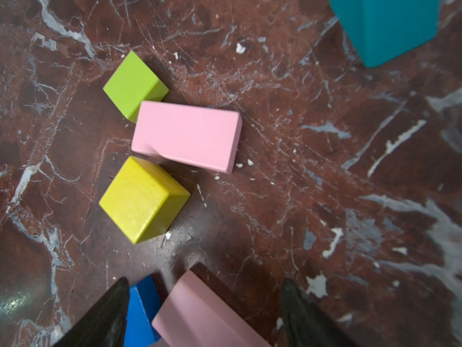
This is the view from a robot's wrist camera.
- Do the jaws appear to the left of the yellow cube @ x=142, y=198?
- no
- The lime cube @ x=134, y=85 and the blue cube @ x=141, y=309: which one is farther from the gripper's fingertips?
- the lime cube
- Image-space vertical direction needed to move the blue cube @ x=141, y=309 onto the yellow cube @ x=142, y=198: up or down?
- up
